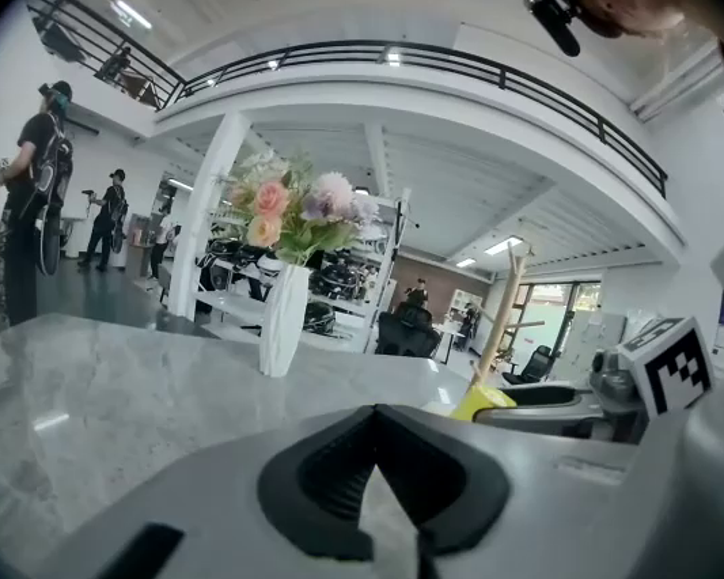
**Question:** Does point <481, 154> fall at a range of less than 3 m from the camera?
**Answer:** Yes

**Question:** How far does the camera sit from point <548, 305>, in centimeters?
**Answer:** Approx. 353.6 cm

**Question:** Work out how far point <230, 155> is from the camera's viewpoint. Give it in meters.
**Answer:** Approx. 1.869 m

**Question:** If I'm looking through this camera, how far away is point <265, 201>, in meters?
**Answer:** Approx. 0.209 m

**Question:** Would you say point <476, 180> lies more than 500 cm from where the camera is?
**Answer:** No

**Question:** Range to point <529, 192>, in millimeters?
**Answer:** Approx. 1932 mm

